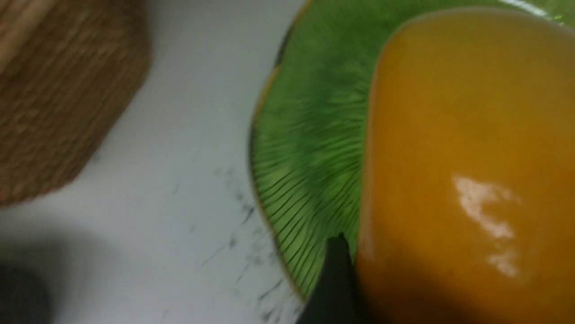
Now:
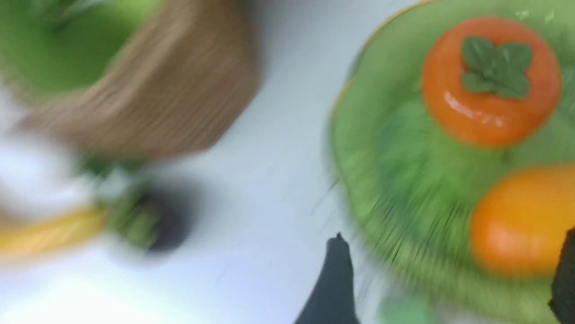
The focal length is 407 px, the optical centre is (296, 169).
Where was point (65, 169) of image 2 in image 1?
out of view
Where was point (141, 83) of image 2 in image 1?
[11, 61]
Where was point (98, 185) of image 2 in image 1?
out of view
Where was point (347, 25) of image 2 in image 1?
out of view
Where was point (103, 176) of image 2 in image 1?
out of view
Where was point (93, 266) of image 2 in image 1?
out of view
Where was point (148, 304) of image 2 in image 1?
out of view
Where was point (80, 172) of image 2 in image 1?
out of view
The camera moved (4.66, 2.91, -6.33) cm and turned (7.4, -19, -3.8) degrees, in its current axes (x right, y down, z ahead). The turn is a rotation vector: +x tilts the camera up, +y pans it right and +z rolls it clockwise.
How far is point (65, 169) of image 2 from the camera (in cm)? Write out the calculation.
Match in image 1: out of view, so can't triangulate
Depth by eye: about 40.9 cm
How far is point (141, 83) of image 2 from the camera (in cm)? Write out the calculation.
Match in image 1: (11, 61)
Lens distortion: small
With the camera's turn undone = (11, 61) rotated by (-7.4, 19, 3.8) degrees = (188, 116)
Disparity in x = 188 - 141 = 47 px
Pixels from centre = 188 - 296 = -108 px
Depth = (focal length * move right - pixels from centre * move ahead) / disparity = (407 * 4.66 - (-108) * (-6.33)) / 47 = (1896.62 - 683.64) / 47 = 1212.98 / 47 = 25.8 cm
